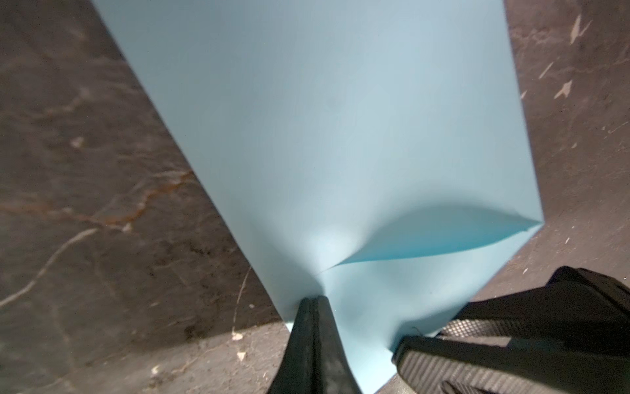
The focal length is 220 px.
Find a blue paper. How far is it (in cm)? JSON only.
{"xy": [348, 226], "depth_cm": 8.1}
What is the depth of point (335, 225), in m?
0.08
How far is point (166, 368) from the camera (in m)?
0.08
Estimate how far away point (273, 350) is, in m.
0.10
